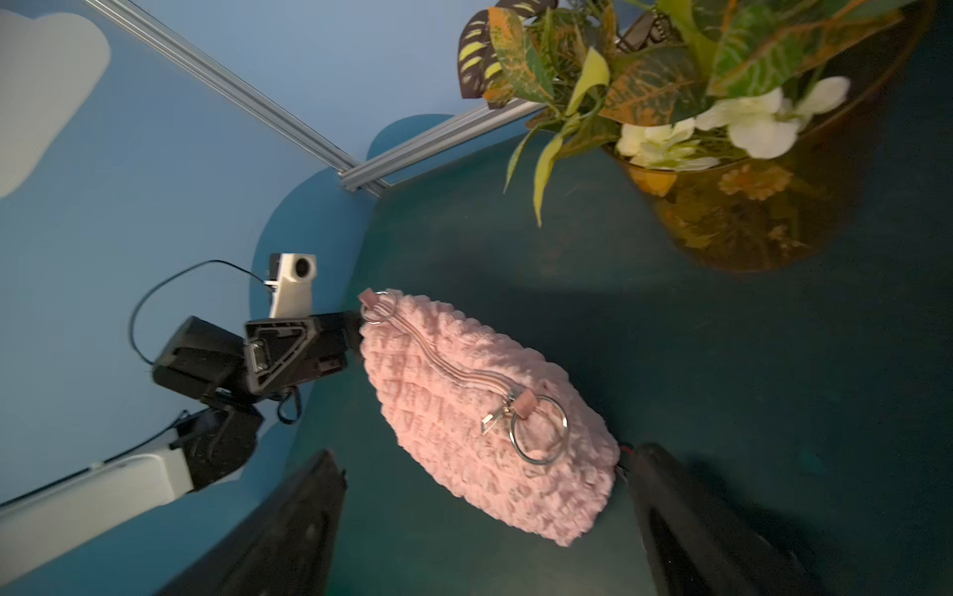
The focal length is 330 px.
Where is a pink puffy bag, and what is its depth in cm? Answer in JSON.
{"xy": [488, 414], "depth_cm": 27.2}
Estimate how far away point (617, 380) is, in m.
0.34
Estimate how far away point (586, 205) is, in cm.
43.7
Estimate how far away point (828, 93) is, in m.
0.16
